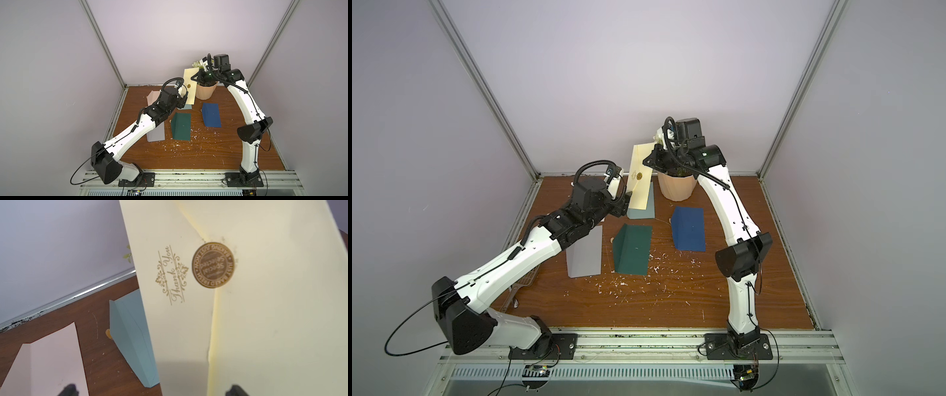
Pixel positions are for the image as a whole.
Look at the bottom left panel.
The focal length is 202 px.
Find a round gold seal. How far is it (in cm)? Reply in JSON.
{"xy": [213, 265], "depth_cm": 12.0}
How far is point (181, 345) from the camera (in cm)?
12.5
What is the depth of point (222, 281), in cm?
11.7
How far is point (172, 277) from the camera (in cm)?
13.4
